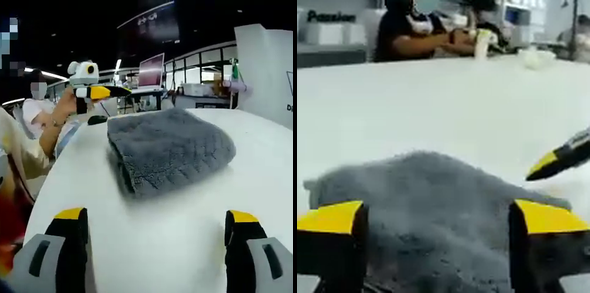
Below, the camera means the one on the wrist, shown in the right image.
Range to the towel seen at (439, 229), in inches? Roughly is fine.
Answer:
8
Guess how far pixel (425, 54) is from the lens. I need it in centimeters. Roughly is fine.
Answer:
160
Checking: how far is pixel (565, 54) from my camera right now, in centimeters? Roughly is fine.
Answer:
218
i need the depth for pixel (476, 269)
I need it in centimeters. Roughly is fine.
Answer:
18
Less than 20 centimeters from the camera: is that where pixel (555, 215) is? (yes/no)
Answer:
yes
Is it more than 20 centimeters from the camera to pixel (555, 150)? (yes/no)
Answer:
yes
